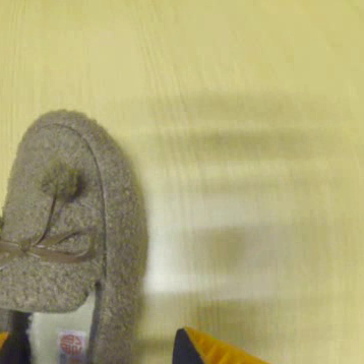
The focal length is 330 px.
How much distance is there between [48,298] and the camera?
0.447 ft

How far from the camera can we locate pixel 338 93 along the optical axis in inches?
9.70

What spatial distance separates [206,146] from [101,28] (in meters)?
0.170

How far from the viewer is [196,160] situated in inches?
8.94

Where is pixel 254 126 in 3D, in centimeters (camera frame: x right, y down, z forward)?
(5.5, -4.6, 23.6)

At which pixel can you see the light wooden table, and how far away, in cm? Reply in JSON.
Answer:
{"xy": [295, 89], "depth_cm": 24.7}

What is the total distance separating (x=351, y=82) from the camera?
25.1cm

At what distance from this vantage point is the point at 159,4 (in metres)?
0.286

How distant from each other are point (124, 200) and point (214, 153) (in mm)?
85

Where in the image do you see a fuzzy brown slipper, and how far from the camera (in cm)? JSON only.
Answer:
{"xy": [67, 262], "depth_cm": 14.4}

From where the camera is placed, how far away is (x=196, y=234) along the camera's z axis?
0.690 ft

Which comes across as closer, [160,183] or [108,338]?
[108,338]

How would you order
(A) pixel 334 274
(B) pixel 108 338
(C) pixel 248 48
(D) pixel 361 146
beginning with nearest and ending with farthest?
(B) pixel 108 338 < (A) pixel 334 274 < (D) pixel 361 146 < (C) pixel 248 48

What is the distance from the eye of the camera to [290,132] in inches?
9.20

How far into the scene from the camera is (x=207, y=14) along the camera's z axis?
27.9 cm

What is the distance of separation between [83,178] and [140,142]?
0.255 ft

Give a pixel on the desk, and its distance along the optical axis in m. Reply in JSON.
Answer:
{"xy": [295, 140], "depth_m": 0.231}

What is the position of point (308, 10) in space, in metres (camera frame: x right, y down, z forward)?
(0.153, -0.208, 0.285)

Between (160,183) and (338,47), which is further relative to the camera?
(338,47)

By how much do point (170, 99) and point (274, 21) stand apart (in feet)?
0.507
